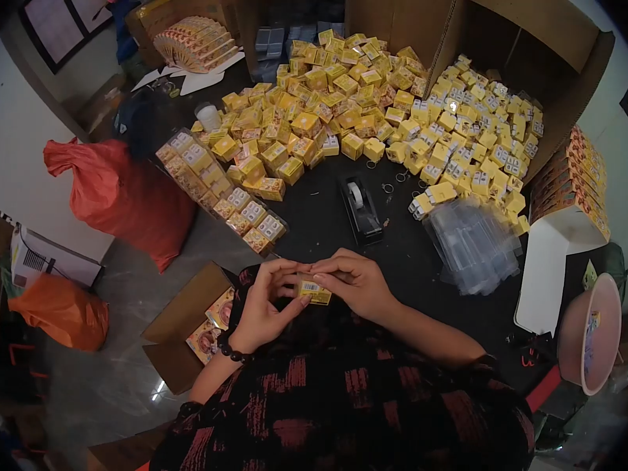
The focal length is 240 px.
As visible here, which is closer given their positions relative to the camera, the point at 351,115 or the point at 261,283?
the point at 261,283

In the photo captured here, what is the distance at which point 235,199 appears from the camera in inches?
20.37

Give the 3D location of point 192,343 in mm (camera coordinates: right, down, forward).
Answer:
(-530, 473, 881)

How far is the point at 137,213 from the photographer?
781mm

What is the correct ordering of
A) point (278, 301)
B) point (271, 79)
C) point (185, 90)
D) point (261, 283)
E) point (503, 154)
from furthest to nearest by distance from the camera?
1. point (185, 90)
2. point (271, 79)
3. point (503, 154)
4. point (278, 301)
5. point (261, 283)

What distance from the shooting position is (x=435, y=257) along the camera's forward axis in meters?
0.478

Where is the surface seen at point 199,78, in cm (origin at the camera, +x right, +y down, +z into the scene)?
(-47.9, -66.3, 77.7)

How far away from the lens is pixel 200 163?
41.0 cm

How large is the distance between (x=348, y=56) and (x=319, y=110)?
200 mm

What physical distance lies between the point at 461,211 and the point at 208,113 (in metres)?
0.675

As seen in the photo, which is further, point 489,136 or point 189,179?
point 489,136

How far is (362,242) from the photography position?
496 millimetres

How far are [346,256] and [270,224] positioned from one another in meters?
0.219

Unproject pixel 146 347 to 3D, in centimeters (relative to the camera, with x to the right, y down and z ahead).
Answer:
(-58.2, 39.4, 62.6)

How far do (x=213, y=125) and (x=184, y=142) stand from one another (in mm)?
202

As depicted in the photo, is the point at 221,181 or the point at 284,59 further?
the point at 284,59

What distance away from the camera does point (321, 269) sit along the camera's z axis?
0.331 meters

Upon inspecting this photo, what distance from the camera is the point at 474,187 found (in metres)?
0.477

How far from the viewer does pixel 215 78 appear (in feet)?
2.518

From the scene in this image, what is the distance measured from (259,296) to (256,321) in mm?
38

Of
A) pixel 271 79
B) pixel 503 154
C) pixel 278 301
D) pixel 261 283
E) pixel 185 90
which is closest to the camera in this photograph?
pixel 261 283

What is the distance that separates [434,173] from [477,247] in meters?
0.205

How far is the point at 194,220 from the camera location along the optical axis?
1.191 meters
